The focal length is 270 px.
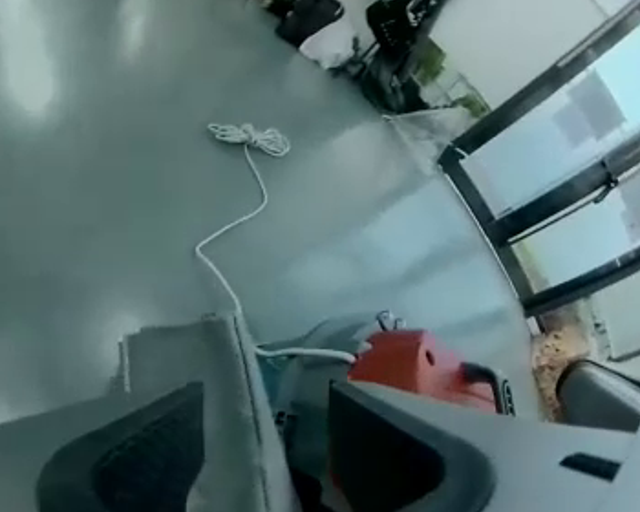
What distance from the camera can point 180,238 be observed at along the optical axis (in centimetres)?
54.8

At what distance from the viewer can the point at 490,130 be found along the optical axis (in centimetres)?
207.0

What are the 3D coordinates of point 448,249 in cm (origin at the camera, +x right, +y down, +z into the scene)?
(76.2, -3.6, 160.7)

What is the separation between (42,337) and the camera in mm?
301

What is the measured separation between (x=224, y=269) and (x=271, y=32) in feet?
5.824

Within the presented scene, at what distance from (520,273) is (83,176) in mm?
3071

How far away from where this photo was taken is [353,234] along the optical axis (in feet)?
3.261

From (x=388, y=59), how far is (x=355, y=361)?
2.190 m

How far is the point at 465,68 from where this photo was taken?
1.977 metres

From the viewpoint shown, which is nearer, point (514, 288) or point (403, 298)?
point (403, 298)

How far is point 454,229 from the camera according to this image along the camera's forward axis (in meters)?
1.845

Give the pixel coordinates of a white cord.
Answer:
(249,139)

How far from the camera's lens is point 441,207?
1858mm

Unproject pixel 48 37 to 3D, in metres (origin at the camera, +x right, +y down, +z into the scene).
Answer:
(-0.821, -0.706, 0.473)

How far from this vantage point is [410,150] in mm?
2028

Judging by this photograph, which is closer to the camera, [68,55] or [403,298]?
[68,55]

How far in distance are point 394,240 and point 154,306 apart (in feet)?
3.177

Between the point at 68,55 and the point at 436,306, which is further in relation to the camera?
the point at 436,306
